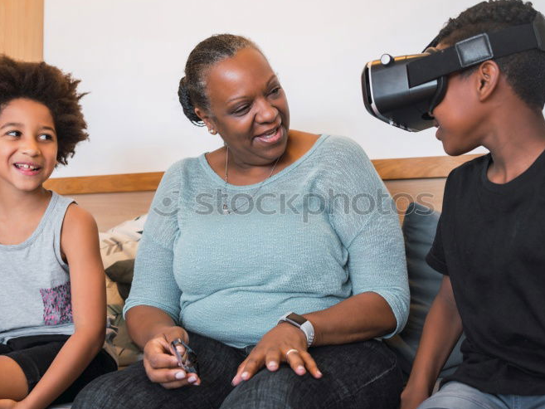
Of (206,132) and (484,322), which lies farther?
(206,132)

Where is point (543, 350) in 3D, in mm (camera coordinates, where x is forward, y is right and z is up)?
(1056, 415, -223)

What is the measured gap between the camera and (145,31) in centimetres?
241

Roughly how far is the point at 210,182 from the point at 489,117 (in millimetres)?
686

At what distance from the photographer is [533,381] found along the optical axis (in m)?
1.04

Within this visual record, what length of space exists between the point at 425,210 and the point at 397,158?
350 mm

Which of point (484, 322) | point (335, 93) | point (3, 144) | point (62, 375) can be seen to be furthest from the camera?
point (335, 93)

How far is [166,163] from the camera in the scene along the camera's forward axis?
2348 millimetres

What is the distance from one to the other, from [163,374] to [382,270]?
0.47 meters

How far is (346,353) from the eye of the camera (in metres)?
1.28

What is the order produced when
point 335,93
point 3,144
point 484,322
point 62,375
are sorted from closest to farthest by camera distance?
1. point 484,322
2. point 62,375
3. point 3,144
4. point 335,93

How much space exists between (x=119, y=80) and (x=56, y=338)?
1.15 metres

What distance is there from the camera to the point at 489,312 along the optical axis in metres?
1.12

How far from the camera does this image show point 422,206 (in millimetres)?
1655

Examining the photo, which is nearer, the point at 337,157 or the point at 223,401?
the point at 223,401

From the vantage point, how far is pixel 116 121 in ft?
8.06

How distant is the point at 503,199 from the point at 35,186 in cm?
107

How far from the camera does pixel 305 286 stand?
54.6 inches

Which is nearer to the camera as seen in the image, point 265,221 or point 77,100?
point 265,221

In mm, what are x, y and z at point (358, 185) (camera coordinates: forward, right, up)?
(1460, 181, 40)

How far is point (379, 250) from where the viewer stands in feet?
4.58

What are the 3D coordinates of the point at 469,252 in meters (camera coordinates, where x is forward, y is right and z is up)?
(1.17, 0.33, -0.08)

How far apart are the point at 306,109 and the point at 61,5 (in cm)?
109
